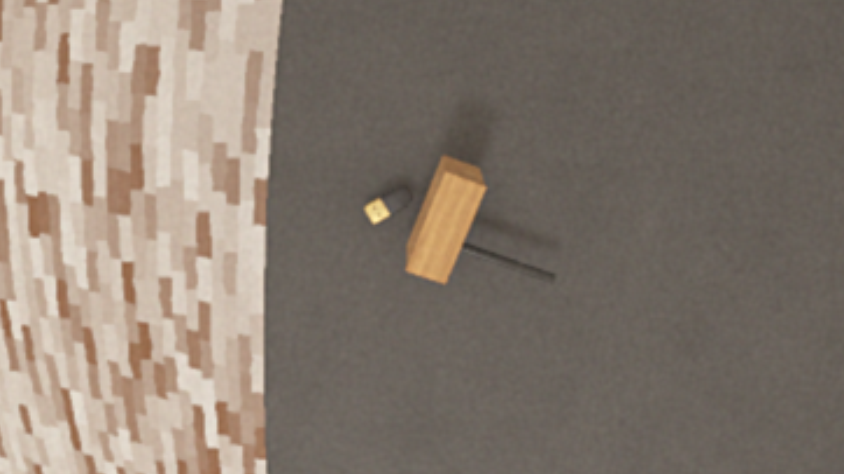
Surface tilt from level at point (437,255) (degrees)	0
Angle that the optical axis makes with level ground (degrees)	70
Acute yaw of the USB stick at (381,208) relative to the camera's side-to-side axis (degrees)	30
